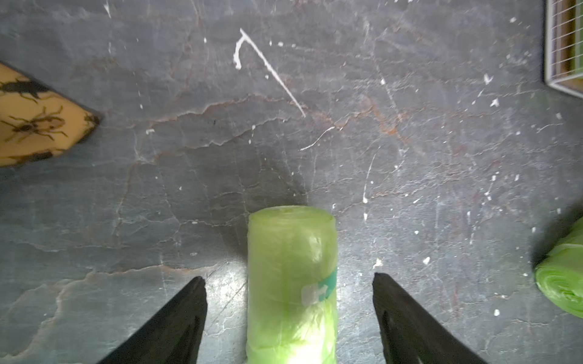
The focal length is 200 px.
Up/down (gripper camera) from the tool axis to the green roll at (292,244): up
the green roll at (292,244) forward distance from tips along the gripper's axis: 1.2 cm
